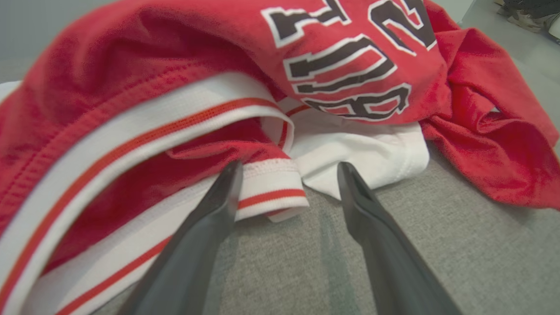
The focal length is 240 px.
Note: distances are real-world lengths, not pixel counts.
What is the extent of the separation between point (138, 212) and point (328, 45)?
103 millimetres

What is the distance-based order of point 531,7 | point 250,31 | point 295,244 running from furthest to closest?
point 531,7 > point 295,244 > point 250,31

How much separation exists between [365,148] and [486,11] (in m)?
2.852

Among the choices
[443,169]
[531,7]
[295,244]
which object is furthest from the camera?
[531,7]

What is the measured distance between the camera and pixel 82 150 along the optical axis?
0.080 meters

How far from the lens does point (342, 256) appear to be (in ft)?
0.356

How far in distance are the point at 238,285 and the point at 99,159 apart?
2.72 inches

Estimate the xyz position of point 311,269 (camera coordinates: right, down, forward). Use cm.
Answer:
(1.3, 4.8, 10.3)

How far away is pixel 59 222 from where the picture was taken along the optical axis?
7.8 cm

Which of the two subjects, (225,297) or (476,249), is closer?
(225,297)

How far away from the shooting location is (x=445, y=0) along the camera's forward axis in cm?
75.8

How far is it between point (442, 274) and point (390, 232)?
0.212ft

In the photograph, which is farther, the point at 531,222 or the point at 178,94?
the point at 531,222

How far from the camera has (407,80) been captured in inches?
4.36

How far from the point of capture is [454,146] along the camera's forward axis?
150 millimetres

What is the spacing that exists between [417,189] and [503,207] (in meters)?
0.057

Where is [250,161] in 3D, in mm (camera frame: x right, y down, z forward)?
(-13, 2, 104)

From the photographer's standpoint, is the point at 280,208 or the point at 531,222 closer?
the point at 280,208

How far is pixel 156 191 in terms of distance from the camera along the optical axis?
0.339 ft

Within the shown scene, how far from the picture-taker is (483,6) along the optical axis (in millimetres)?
2045

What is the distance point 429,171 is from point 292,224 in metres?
0.097

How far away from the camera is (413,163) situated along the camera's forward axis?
129 mm

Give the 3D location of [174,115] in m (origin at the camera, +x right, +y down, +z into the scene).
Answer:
(-0.037, -0.015, 0.084)
